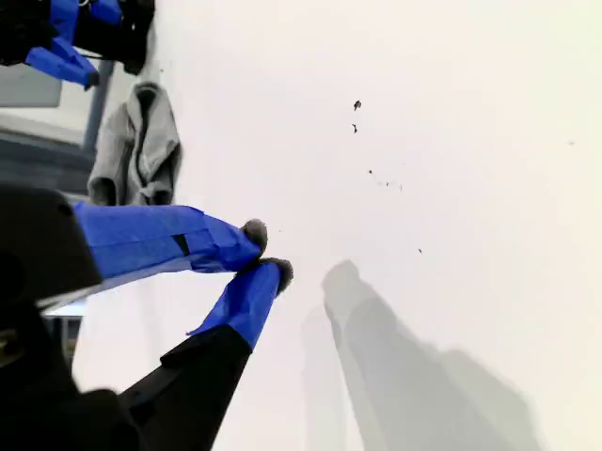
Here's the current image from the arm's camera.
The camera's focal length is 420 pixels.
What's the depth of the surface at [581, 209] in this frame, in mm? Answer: around 98 mm
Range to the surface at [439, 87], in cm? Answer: around 13.7 cm
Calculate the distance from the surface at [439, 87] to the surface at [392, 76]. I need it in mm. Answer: around 24 mm
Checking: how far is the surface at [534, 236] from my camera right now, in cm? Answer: around 10.6 cm
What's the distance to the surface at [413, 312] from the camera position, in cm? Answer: around 13.1 cm
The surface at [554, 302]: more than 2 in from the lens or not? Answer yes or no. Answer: yes
